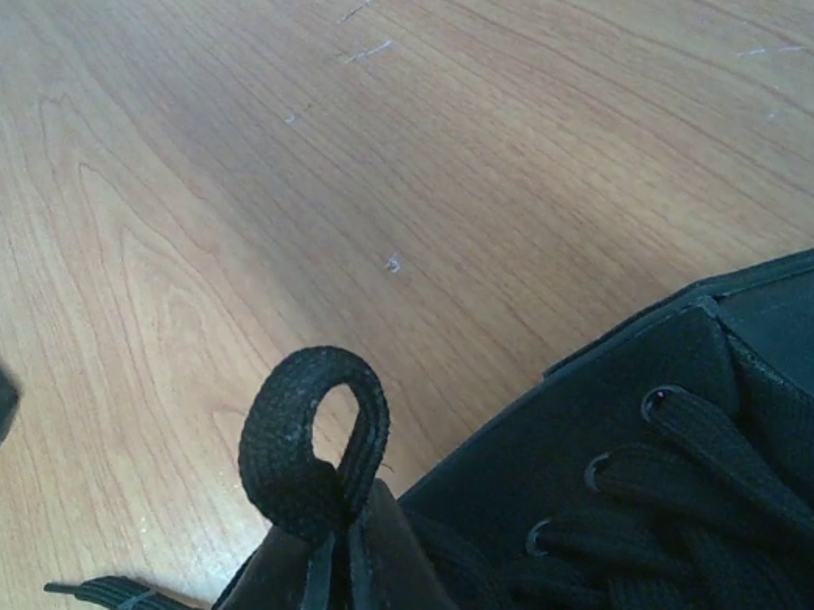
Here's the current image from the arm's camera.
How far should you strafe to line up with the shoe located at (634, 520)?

4.9 cm right.

